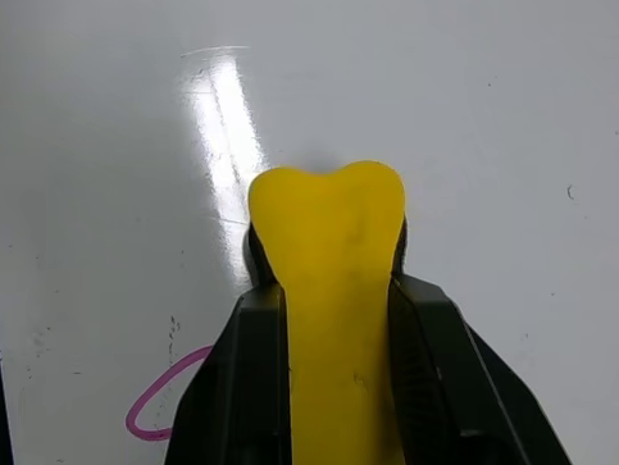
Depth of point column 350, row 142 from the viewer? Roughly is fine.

129 millimetres

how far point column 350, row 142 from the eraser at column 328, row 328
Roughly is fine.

54 millimetres

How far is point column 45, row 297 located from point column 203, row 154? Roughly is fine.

47 millimetres

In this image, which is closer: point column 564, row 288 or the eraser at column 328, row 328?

the eraser at column 328, row 328

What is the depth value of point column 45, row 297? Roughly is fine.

104 millimetres

